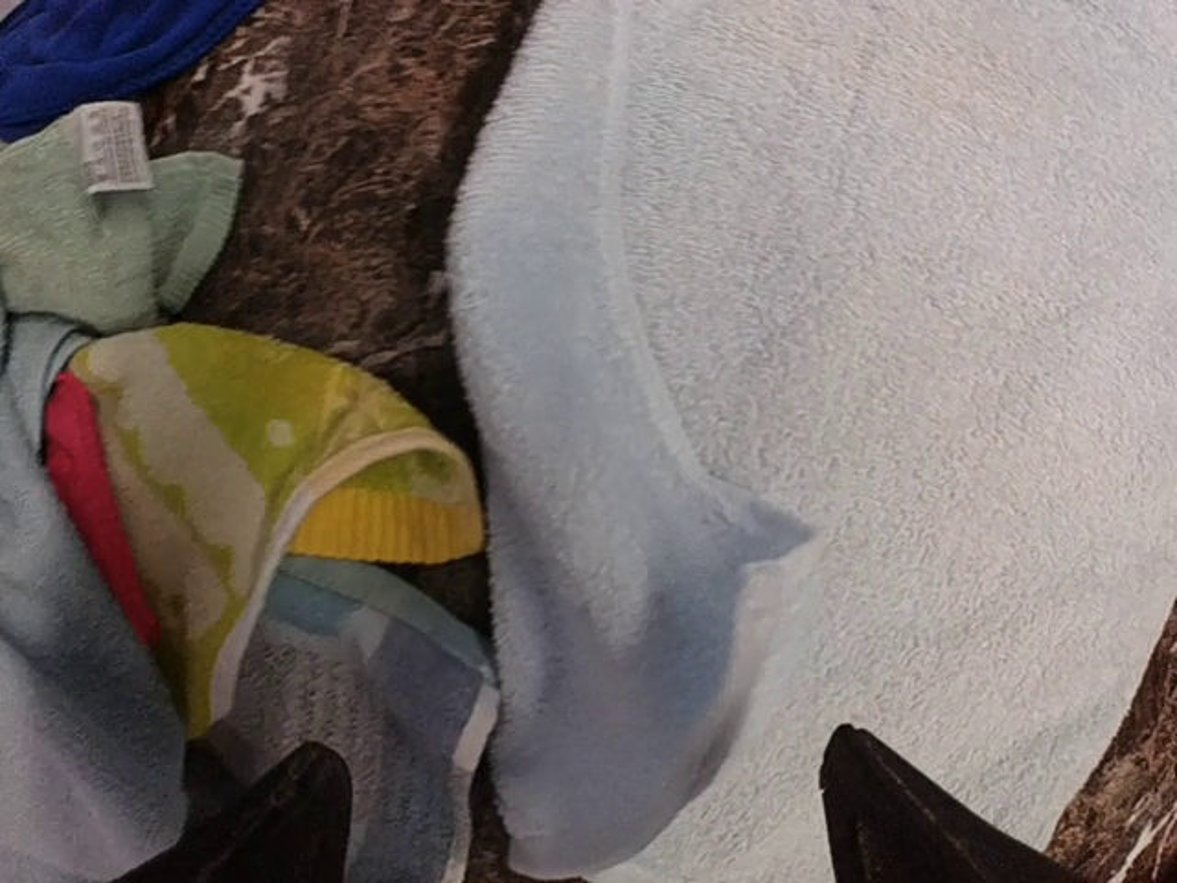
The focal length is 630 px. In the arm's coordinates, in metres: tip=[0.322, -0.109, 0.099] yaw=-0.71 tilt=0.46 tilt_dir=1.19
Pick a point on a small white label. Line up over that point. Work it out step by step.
Small white label: at (116, 164)
Going straight down, the gripper lands at: (624, 660)
Error right in the image ≈ -0.127 m
Error up in the image ≈ 0.131 m
Image right, in the arm's axes = (cos(yaw), sin(yaw)) = (cos(-0.71), sin(-0.71)) = (0.758, -0.652)
Image up, in the arm's axes = (-sin(yaw), cos(yaw)) = (0.652, 0.758)
Move = error right × image right + error up × image up = -0.127 × (0.758, -0.652) + 0.131 × (0.652, 0.758) = (-0.011, 0.182) m
Goal = tip + move = (0.322, -0.109) + (-0.011, 0.182) = (0.311, 0.073) m
Distance to move = √((-0.011)² + 0.182²) = 0.182 m
Lined up before moving (within 0.02 m)? 0.182 ≥ 0.02, so no
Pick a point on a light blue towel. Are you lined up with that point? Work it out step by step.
Light blue towel: at (92, 734)
Going straight down, the gripper lands at: (624, 660)
Error right in the image ≈ -0.123 m
Error up in the image ≈ -0.016 m
Image right, in the arm's axes = (cos(yaw), sin(yaw)) = (cos(-0.71), sin(-0.71)) = (0.758, -0.652)
Image up, in the arm's axes = (-sin(yaw), cos(yaw)) = (0.652, 0.758)
Move = error right × image right + error up × image up = -0.123 × (0.758, -0.652) + (-0.016) × (0.652, 0.758) = (-0.104, 0.068) m
Goal = tip + move = (0.322, -0.109) + (-0.104, 0.068) = (0.218, -0.041) m
Distance to move = √((-0.104)² + 0.068²) = 0.124 m
Lined up (within 0.02 m)? 0.124 ≥ 0.02, so no
